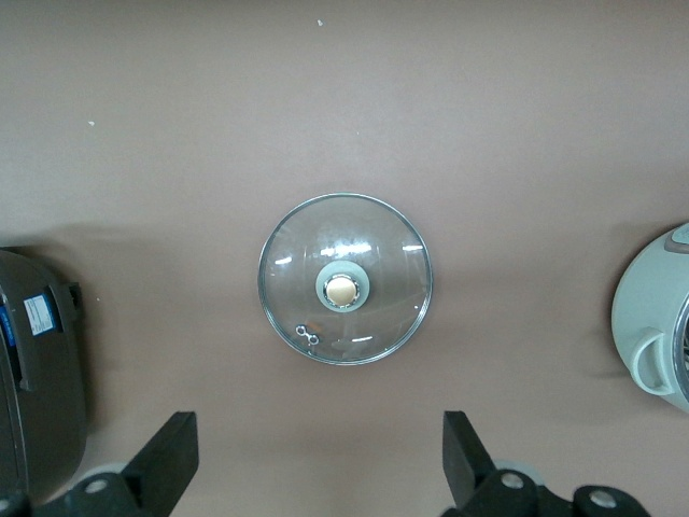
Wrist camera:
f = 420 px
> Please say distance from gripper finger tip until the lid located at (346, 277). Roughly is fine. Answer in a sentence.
Measured from the fingertips, the lid located at (346, 277) is 39 cm away.
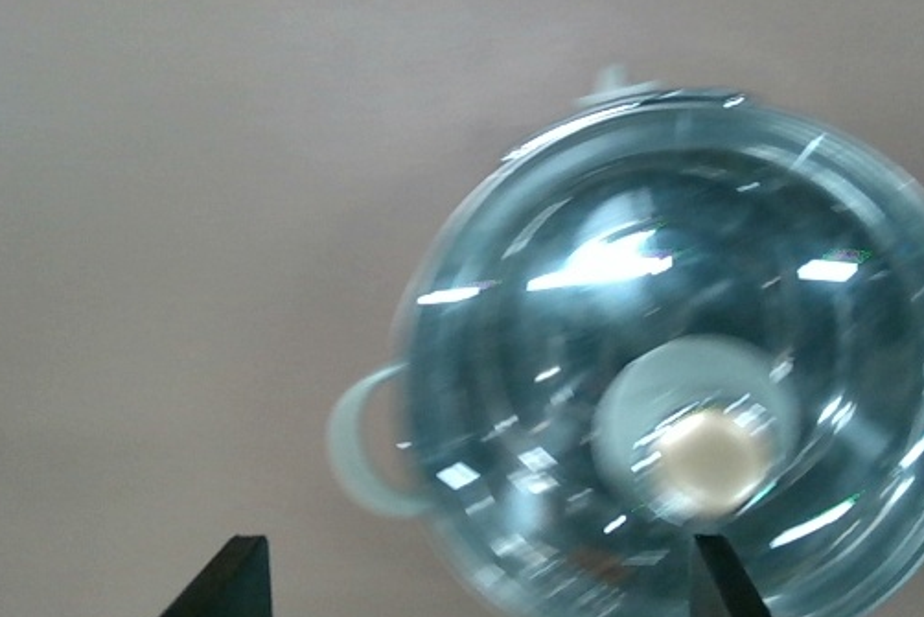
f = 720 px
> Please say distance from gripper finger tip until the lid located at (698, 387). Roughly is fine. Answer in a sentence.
Measured from the fingertips, the lid located at (698, 387) is 13 cm away.
